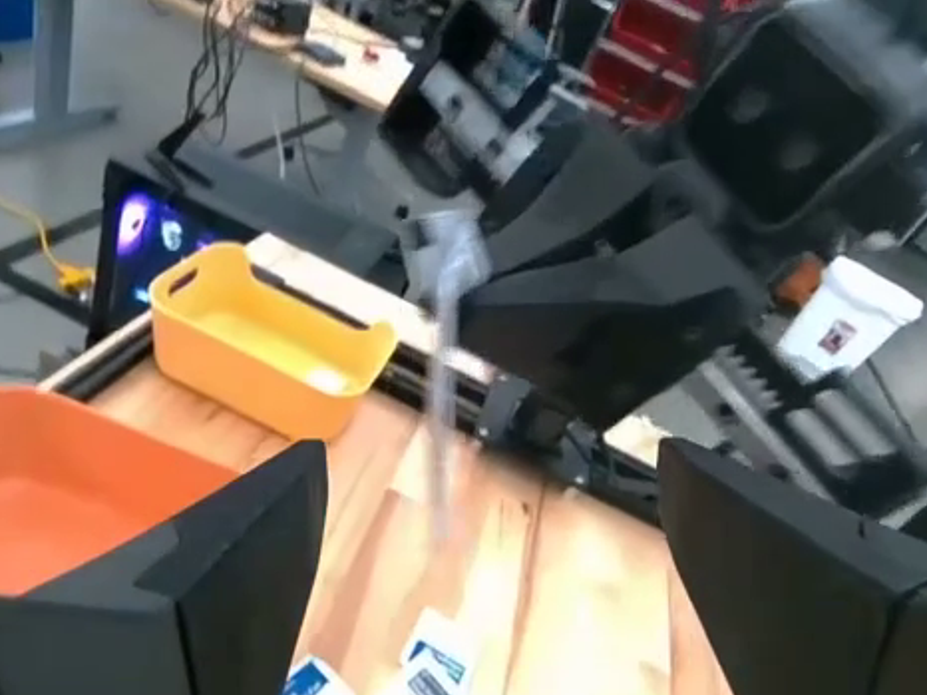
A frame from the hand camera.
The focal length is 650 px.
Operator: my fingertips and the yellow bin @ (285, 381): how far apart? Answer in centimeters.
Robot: 43.5 centimeters
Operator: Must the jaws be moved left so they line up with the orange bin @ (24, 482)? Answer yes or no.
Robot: Yes
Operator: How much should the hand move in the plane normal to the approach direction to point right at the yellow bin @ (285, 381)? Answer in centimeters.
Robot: 13.6 centimeters left and 13.9 centimeters down
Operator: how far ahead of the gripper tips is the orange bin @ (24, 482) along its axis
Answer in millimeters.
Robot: 281 millimeters
